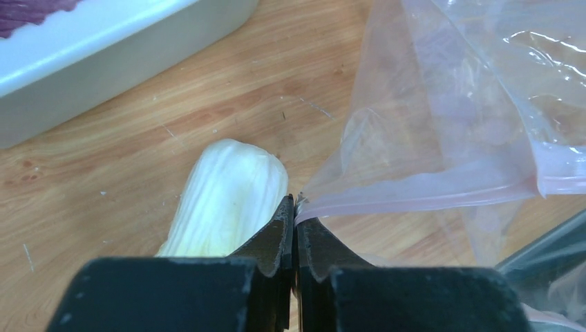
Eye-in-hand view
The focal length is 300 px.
Operator: what depth is the point at (x=28, y=272) at
(1) 230 mm
(2) 144 mm
(3) 90 mm
(4) 369 mm
Robot: 1
Operator: which is deeper the point at (x=213, y=97) or the point at (x=278, y=234)
(1) the point at (x=213, y=97)
(2) the point at (x=278, y=234)
Robot: 1
Operator: Which is the far one, the point at (x=389, y=46) or the point at (x=260, y=223)?
(1) the point at (x=389, y=46)
(2) the point at (x=260, y=223)
Robot: 1
Operator: Is it the case that the point at (x=58, y=31) lies farther from the camera than the point at (x=124, y=191)?
(1) No
(2) Yes
Robot: 1
Operator: Could you work out the distance between the point at (x=389, y=46) and the point at (x=260, y=223)?
(1) 417 mm
(2) 228 mm
Robot: 2
